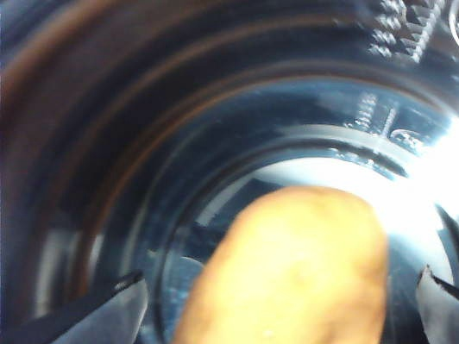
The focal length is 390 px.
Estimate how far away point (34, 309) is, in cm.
12.6
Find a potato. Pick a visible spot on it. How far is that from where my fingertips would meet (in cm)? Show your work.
Where the fingertips would meet: pixel (282, 280), depth: about 13.4 cm
Potato: pixel (286, 302), depth: about 9.9 cm
Forward = object depth - fingertip depth = 9.9 - 13.4 = -3.5 cm
Right of the fingertips: about 0.1 cm
Down from the fingertips: about -0.1 cm
Total distance = sqrt(forward^2 + right^2 + down^2) = sqrt((-3.5)^2 + 0.1^2 + (-0.1)^2) = 3.5 cm
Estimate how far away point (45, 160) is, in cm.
11.9
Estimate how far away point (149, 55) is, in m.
0.121
